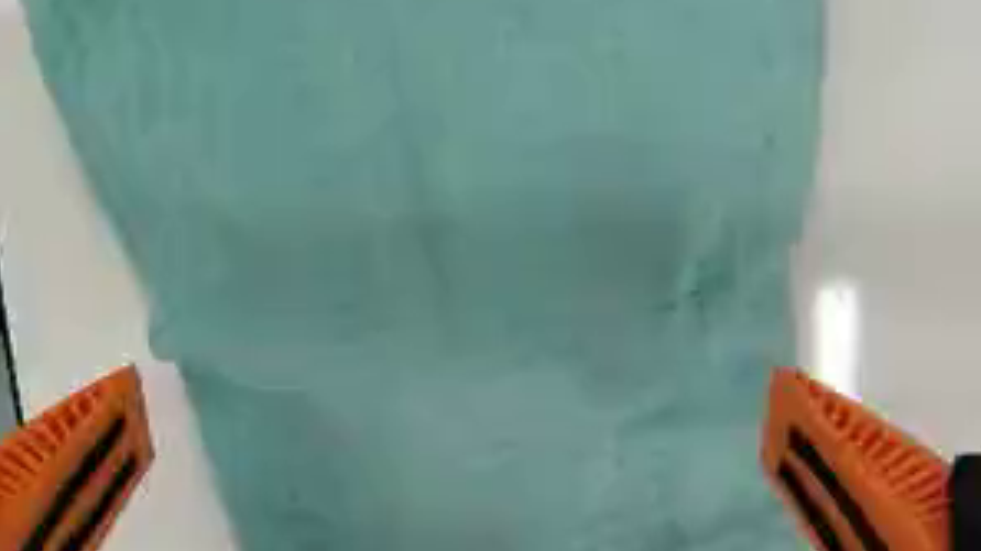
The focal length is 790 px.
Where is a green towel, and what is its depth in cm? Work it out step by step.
Position in the image: (431, 14)
Edges: (104, 202), (804, 202)
Size in the image = 804 - 104 = 700 px
Actual size ~ 17.6 cm
Distance from the camera = focal length * actual size / size in the image = 790 * 17.6 / 700 = 19.9 cm
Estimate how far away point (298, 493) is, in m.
0.211
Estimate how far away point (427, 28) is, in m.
0.187
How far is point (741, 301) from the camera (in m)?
0.205
